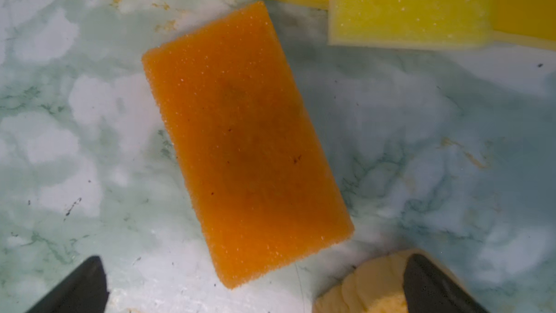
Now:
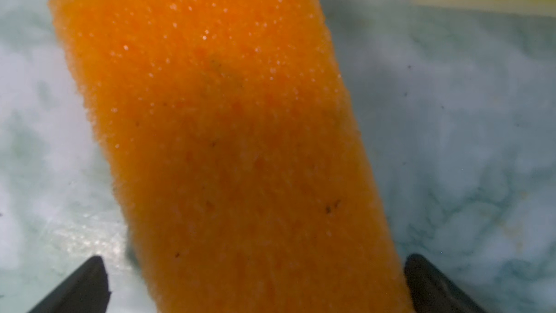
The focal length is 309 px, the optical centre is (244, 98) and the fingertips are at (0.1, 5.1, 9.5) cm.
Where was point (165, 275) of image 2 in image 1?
[204, 205]
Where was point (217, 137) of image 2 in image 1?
[231, 125]
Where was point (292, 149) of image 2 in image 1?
[273, 128]
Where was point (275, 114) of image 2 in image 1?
[262, 110]
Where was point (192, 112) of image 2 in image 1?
[217, 112]
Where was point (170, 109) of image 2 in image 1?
[206, 111]
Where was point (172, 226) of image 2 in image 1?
[208, 176]
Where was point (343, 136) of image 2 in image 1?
[300, 119]
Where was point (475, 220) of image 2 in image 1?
[384, 175]
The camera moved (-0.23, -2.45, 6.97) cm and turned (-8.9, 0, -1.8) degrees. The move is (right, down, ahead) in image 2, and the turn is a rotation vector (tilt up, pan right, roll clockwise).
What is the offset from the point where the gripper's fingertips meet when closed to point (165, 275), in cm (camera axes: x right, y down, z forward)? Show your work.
Same point in image 1: (204, 205)
Lens distortion: small
Without the rotation = (204, 205) rotated by (8.9, 0, 1.8) degrees = (203, 152)
Parallax in y = 152 - 275 = -123 px
Pixels from centre = 152 - 98 = 54 px
Depth = (focal length * move down - pixels from centre * move ahead) / parallax = (309 * (-2.45) - 54 * 6.97) / (-123) = (-757.05 - 376.38) / (-123) = -1133.43 / (-123) = 9.2 cm
Right of the camera: about -2.4 cm
Down from the camera: about 4.9 cm
Offset = (right, down, depth) - fingertips = (-2.4, 4.9, 9.2) - (0.1, 5.1, 9.5) = (-2.5, -0.2, -0.3) cm
Would closing now pinch that exact spot? maybe
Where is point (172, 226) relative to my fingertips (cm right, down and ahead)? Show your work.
Same point in image 1: (208, 176)
Lens distortion: small
Without the rotation = (208, 176) rotated by (8.9, 0, 1.8) degrees = (207, 125)
Parallax in y = 125 - 226 = -101 px
Pixels from centre = 125 - 98 = 27 px
Depth = (focal length * move down - pixels from centre * move ahead) / parallax = (309 * (-2.45) - 27 * 6.97) / (-101) = (-757.05 - 188.19) / (-101) = -945.24 / (-101) = 9.4 cm
Right of the camera: about -2.2 cm
Down from the camera: about 3.6 cm
Offset = (right, down, depth) - fingertips = (-2.2, 3.6, 9.4) - (0.1, 5.1, 9.5) = (-2.3, -1.5, -0.1) cm
Would closing now pinch that exact spot? maybe
